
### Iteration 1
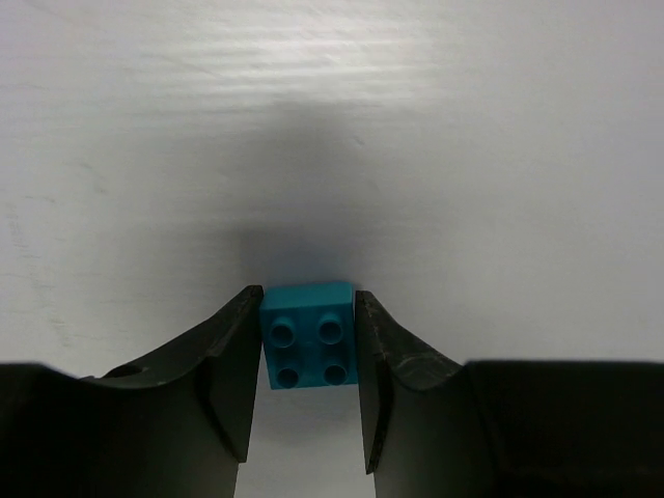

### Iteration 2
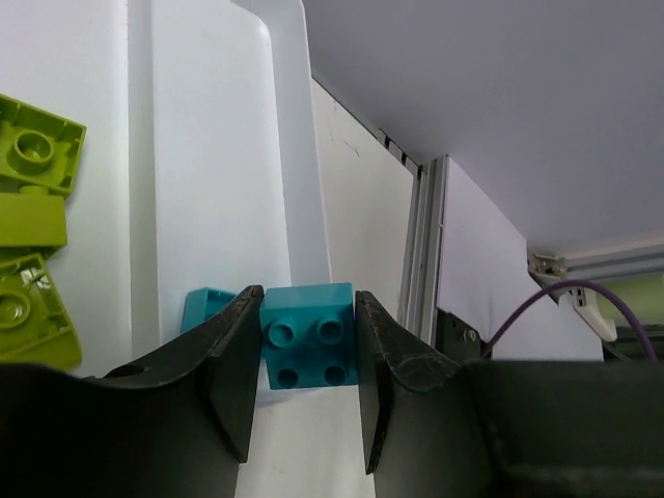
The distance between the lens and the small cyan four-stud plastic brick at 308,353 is 137 millimeters.
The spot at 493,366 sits 37 millimeters from the camera.
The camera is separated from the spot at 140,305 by 192 millimeters.
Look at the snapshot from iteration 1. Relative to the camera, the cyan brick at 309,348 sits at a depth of 137 millimeters.
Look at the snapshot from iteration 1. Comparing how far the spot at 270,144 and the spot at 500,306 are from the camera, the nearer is the spot at 270,144.
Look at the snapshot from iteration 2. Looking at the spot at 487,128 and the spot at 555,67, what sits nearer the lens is the spot at 555,67.
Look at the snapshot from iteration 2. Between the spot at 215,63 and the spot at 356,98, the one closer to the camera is the spot at 215,63.
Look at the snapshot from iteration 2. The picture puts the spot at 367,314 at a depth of 115 millimeters.
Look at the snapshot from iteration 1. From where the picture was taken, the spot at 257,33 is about 126 millimeters away.
